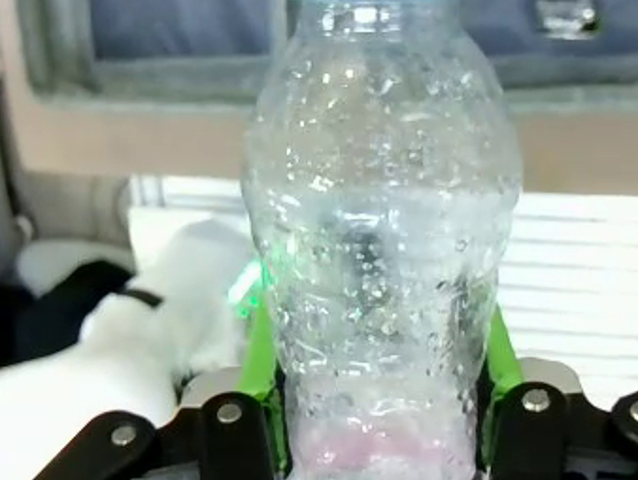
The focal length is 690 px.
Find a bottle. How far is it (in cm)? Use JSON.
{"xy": [382, 148], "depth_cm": 9.8}
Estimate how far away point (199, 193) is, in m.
0.889
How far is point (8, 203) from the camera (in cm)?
184.8
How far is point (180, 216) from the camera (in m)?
0.898
